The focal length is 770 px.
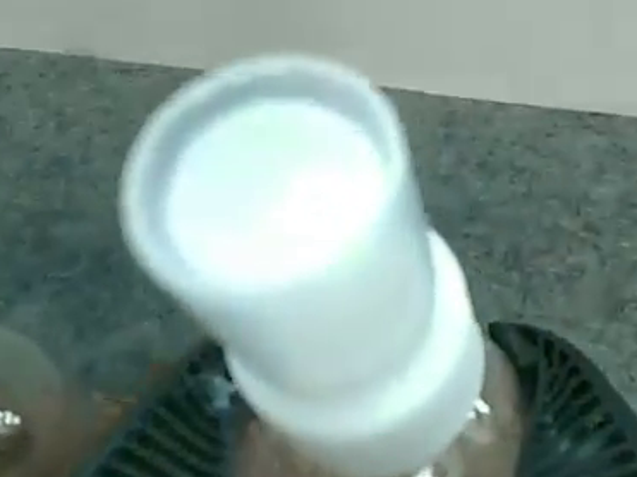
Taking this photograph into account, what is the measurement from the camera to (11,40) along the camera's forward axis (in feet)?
1.07

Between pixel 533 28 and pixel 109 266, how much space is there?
0.16 metres

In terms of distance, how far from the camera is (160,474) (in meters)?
0.09

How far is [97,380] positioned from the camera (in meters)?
0.24

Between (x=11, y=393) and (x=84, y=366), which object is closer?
(x=11, y=393)

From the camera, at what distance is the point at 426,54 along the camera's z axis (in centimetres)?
28.2

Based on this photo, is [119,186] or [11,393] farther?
[119,186]

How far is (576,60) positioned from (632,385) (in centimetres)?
11.8

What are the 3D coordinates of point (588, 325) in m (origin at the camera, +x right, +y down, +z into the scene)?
(0.082, 0.027, 0.231)

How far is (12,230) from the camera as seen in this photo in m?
0.27

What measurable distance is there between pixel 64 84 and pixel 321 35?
10.3 centimetres

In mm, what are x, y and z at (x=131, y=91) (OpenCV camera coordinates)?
(-71, -57, 307)

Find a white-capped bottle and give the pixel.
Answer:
(303, 239)

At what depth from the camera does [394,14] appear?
27.2 centimetres

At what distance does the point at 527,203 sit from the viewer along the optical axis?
0.850ft

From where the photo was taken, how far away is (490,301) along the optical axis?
9.43 inches

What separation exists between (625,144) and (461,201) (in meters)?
0.07
